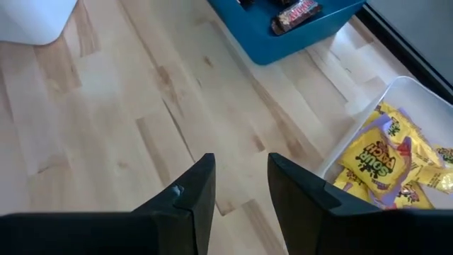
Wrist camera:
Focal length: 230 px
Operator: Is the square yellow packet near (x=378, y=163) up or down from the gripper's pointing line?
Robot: down
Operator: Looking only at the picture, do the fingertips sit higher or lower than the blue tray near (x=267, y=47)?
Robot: lower
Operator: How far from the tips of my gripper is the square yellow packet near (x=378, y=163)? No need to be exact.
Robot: 21 centimetres
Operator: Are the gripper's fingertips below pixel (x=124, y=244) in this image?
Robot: no
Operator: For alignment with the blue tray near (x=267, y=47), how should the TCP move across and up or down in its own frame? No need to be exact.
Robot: right: 4 centimetres, then up: 5 centimetres
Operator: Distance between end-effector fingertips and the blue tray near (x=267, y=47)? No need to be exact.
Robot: 22 centimetres
